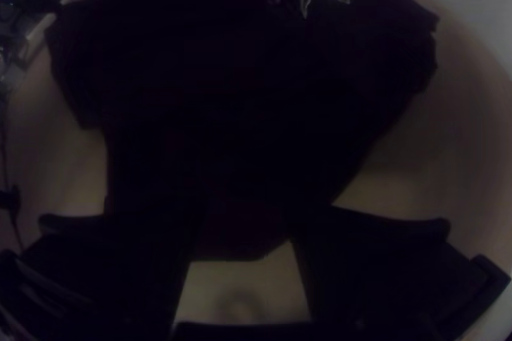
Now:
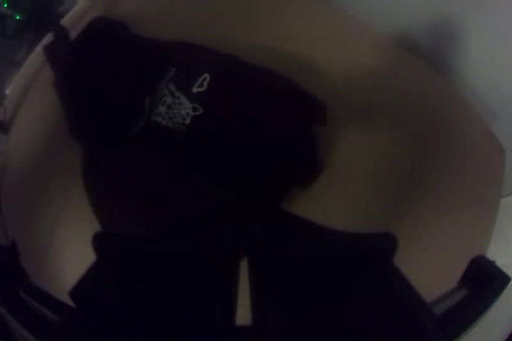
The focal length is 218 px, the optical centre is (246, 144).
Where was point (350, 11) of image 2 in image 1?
out of view
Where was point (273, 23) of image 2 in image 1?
out of view
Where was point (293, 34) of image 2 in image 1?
out of view
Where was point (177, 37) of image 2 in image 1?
out of view
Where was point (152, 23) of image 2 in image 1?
out of view
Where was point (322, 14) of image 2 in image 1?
out of view
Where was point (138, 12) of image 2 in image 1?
out of view
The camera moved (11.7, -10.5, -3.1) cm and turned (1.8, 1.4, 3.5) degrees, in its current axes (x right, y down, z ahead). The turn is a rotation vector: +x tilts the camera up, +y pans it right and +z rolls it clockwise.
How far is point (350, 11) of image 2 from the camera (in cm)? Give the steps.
Same point in image 1: out of view, so can't triangulate
Depth ≈ 28.6 cm
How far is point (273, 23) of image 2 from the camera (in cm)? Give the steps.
Same point in image 1: out of view, so can't triangulate
Depth ≈ 28.6 cm
